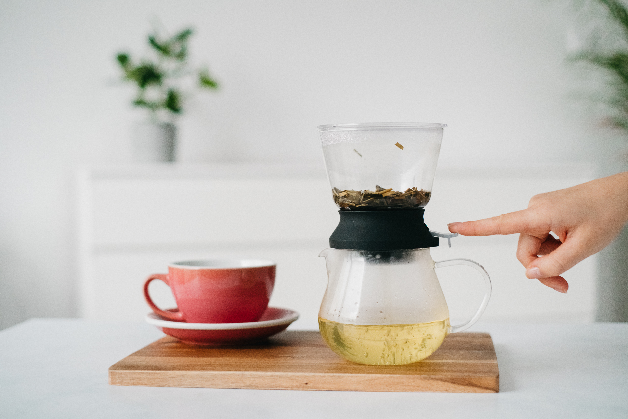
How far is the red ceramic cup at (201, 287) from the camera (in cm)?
71.5
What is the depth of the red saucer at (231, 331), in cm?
70.0
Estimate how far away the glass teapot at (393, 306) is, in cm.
61.1
